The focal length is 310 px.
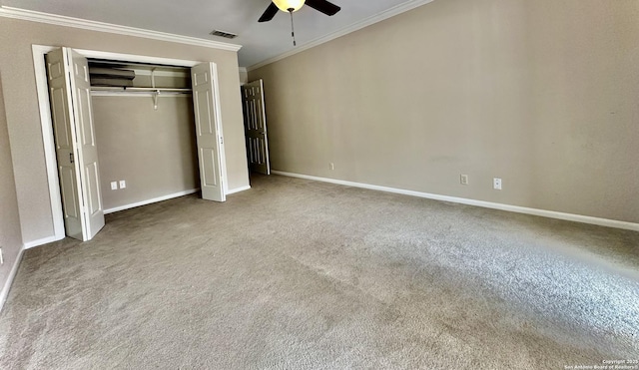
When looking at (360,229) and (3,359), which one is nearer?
(3,359)

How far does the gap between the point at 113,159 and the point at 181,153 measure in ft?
3.32

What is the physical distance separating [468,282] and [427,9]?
3336mm

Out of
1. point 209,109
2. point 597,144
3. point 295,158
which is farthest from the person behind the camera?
point 295,158

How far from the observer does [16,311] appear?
1.99 metres

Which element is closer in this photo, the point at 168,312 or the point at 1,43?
the point at 168,312

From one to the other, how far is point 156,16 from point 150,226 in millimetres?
2513

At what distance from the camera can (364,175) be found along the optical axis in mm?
5082

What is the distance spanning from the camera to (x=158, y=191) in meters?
5.05

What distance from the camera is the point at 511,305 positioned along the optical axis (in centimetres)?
181

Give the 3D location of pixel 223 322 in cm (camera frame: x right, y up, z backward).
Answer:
(-55, -79, -178)

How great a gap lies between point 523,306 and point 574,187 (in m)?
1.96

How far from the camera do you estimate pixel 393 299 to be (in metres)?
1.93

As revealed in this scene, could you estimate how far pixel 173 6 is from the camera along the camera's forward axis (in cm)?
347

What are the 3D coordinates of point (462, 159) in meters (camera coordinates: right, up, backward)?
(1.77, 0.32, -3.85)

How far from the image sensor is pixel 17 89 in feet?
10.5

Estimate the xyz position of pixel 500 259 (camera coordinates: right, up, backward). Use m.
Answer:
(1.40, -0.58, -2.40)

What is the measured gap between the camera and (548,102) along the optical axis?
3.10m

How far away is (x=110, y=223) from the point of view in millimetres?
3906

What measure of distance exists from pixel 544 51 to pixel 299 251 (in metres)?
3.07

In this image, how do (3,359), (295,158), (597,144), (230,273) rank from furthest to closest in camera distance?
(295,158)
(597,144)
(230,273)
(3,359)

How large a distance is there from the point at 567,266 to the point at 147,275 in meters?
3.13

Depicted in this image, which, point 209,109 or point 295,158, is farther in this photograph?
point 295,158
